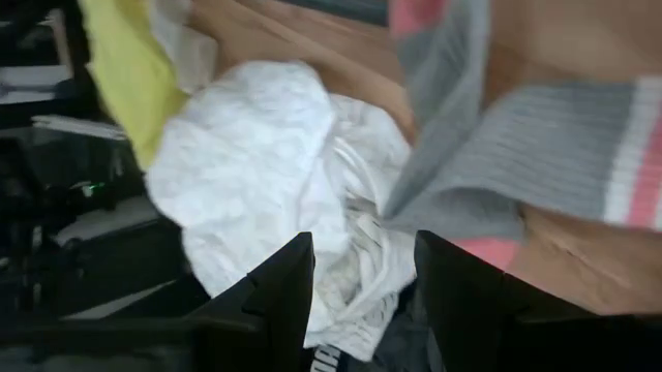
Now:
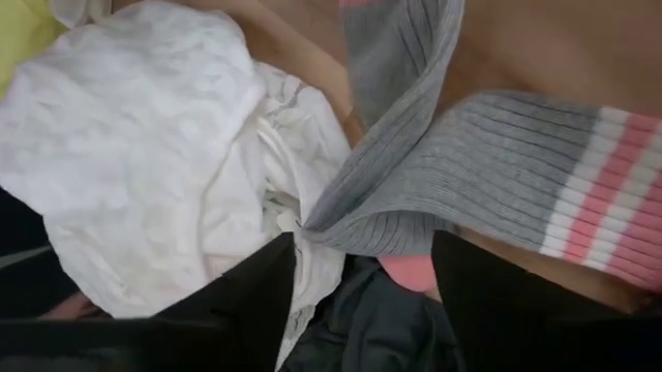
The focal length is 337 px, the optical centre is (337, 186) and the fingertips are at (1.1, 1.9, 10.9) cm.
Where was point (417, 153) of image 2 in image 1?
[468, 142]
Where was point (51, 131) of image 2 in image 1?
[190, 165]
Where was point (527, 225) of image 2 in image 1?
[584, 197]
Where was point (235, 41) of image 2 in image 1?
[312, 81]
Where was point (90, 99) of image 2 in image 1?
[213, 139]
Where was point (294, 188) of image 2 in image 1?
[370, 193]
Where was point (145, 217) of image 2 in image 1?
[256, 222]
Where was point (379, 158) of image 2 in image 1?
[435, 149]
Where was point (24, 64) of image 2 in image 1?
[169, 121]
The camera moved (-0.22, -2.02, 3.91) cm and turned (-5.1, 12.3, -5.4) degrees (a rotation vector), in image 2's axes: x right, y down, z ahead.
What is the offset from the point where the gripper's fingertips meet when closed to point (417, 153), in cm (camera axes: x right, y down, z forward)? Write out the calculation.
In image 1: (468, 142)
Lens distortion: small
Without the rotation = (468, 142) rotated by (5.1, -12.3, 5.4) degrees = (396, 123)
Parallax in y = 123 - 153 = -30 px
Pixels from centre = 123 - 186 = -63 px
Depth = (focal length * move down - pixels from centre * move ahead) / parallax = (337 * (-2.02) - (-63) * 3.91) / (-30) = (-680.74 - (-246.33)) / (-30) = -434.41 / (-30) = 14.5 cm
Right of the camera = (x - centre x) * depth / focal length = (417 - 337) * 14.5 / 337 = 3.4 cm
Down from the camera = (y - centre y) * depth / focal length = (153 - 186) * 14.5 / 337 = -1.4 cm
Offset = (right, down, depth) - fingertips = (3.4, -1.4, 14.5) - (1.1, 1.9, 10.9) = (2.3, -3.3, 3.6) cm
Between the fingers? no
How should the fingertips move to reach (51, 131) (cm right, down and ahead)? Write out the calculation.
In image 1: (190, 165)
Lens distortion: too large to triangulate
Estimated depth ≈ 18.6 cm
Right of the camera ≈ -16.1 cm
Down from the camera ≈ -3.1 cm
Offset = (right, down, depth) - fingertips = (-16.1, -3.1, 18.6) - (1.1, 1.9, 10.9) = (-17.2, -5.0, 7.7) cm
Between the fingers? no
